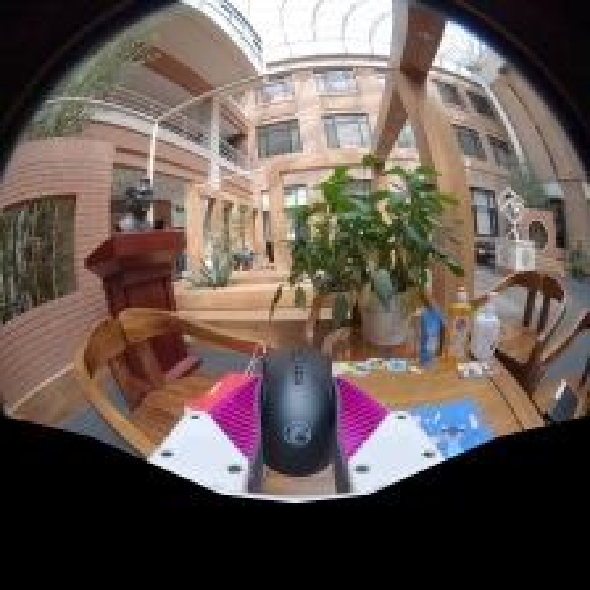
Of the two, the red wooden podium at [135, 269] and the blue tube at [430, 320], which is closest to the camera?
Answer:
The blue tube
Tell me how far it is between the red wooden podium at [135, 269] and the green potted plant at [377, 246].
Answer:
Approximately 137.7cm
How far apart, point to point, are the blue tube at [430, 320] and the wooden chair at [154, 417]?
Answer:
Approximately 94.6cm
